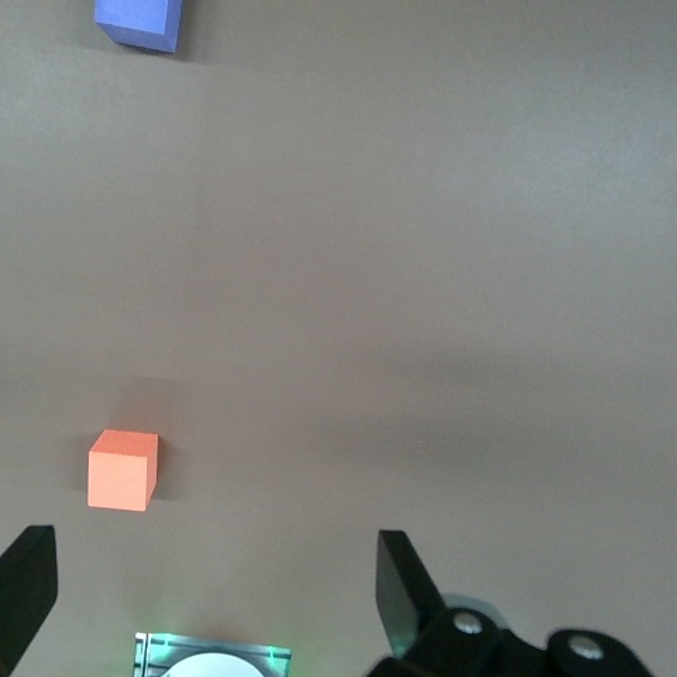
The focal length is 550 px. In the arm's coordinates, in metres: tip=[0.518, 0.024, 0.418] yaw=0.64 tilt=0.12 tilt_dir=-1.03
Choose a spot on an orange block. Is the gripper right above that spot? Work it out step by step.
Orange block: pixel (120, 457)
Spot straight below the gripper: (247, 305)
Offset right in the picture ≈ -0.131 m
Offset up in the picture ≈ -0.146 m
Picture right, in the arm's axes = (cos(yaw), sin(yaw)) = (cos(0.64), sin(0.64)) = (0.802, 0.597)
Picture up, in the arm's axes = (-sin(yaw), cos(yaw)) = (-0.597, 0.802)
Move = offset right × picture right + offset up × picture up = -0.131 × (0.802, 0.597) + (-0.146) × (-0.597, 0.802) = (-0.018, -0.195) m
New position = tip + move = (0.518, 0.024) + (-0.018, -0.195) = (0.500, -0.171) m
Length of the move = √((-0.018)² + (-0.195)²) = 0.196 m
Lined up (within 0.02 m)? 0.196 ≥ 0.02, so no
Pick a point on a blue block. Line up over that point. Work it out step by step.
Blue block: pixel (133, 21)
Spot straight below the gripper: (247, 305)
Offset right in the picture ≈ -0.089 m
Offset up in the picture ≈ 0.252 m
Picture right, in the arm's axes = (cos(yaw), sin(yaw)) = (cos(0.64), sin(0.64)) = (0.802, 0.597)
Picture up, in the arm's axes = (-sin(yaw), cos(yaw)) = (-0.597, 0.802)
Move = offset right × picture right + offset up × picture up = -0.089 × (0.802, 0.597) + 0.252 × (-0.597, 0.802) = (-0.222, 0.149) m
New position = tip + move = (0.518, 0.024) + (-0.222, 0.149) = (0.296, 0.173) m
Length of the move = √((-0.222)² + 0.149²) = 0.267 m
Lined up already (within 0.02 m)? 0.267 ≥ 0.02, so no
